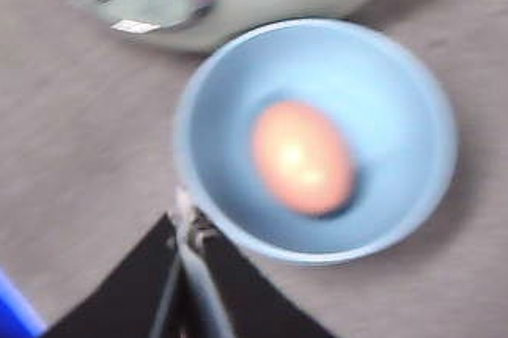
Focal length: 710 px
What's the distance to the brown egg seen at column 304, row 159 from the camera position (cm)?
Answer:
about 33.5 cm
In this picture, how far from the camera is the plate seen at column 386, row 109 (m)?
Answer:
about 0.357 m
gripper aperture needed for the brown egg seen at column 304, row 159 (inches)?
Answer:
about 1.7 in
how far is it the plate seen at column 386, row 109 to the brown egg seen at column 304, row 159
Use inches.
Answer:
about 2.2 in
